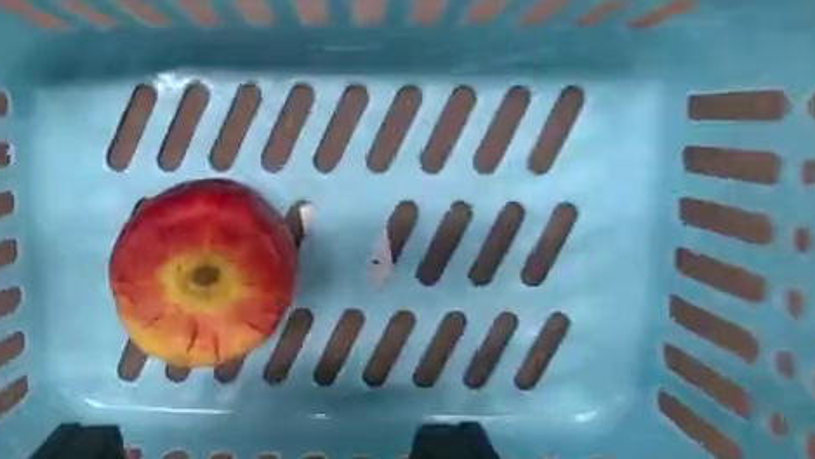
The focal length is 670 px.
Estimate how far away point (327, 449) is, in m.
0.29
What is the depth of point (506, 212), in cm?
27.9
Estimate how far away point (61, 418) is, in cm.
29.0
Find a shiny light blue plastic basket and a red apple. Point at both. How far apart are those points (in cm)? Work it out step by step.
Shiny light blue plastic basket: pixel (544, 82), depth: about 27.0 cm
Red apple: pixel (204, 256), depth: about 22.8 cm
Offset across the image: about 14.7 cm
Depth offset = 27.0 - 22.8 = 4.2 cm
Distance = sqrt(offset across the image^2 + depth offset^2) = sqrt(14.7^2 + 4.2^2) = 15.3 cm
